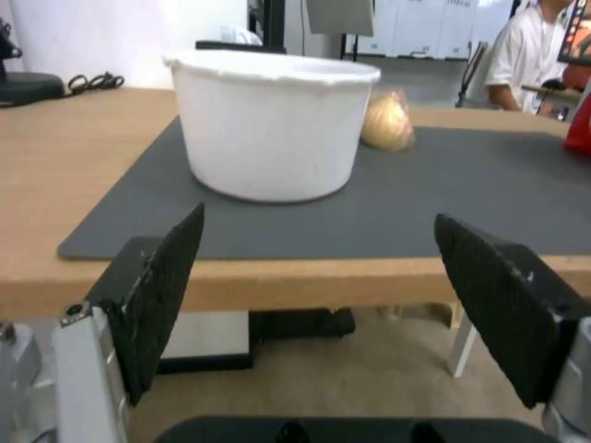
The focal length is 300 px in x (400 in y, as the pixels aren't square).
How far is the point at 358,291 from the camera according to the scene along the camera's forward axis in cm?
24.4

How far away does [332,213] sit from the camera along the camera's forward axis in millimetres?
302

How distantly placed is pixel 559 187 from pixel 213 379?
1058 mm

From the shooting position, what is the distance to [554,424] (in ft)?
0.237

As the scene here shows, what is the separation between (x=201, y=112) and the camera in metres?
0.272

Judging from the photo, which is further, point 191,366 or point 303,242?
point 191,366

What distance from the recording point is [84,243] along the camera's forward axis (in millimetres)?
231

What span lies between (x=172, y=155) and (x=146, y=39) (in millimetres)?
511

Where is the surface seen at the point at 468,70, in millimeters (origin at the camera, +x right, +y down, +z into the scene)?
(1262, -835, 2148)

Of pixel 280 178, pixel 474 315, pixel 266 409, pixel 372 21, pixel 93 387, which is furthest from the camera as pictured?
pixel 372 21

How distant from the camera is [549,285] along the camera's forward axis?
79 millimetres

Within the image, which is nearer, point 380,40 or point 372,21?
point 372,21

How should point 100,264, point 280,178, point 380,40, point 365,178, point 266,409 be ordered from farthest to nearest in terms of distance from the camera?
point 380,40
point 266,409
point 365,178
point 280,178
point 100,264

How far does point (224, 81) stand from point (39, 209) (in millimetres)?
196

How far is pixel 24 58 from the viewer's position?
72.9 centimetres

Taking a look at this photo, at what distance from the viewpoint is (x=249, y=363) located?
1.133 m

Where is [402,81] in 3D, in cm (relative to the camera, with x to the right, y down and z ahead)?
(112.2, -111.5, 310.6)

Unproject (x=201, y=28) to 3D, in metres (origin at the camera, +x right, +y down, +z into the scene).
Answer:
(-0.239, -0.375, 0.761)

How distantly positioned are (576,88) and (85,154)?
215.0 cm

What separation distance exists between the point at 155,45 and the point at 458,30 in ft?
10.101

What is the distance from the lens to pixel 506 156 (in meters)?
0.505

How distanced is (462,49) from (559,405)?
3545 millimetres

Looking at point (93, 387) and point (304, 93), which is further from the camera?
point (304, 93)
